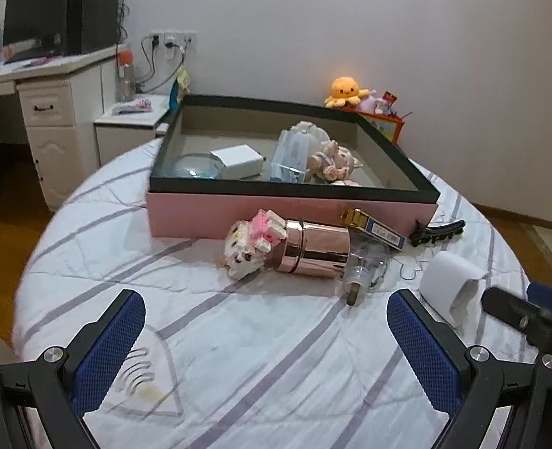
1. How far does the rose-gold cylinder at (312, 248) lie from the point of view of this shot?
21.7 centimetres
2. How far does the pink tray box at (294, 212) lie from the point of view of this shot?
24.6 centimetres
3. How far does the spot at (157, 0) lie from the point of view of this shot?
102.3 centimetres
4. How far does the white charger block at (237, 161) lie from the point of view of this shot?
31.0 centimetres
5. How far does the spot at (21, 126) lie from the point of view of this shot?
134.8 centimetres
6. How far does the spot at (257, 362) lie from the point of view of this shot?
16.9 centimetres
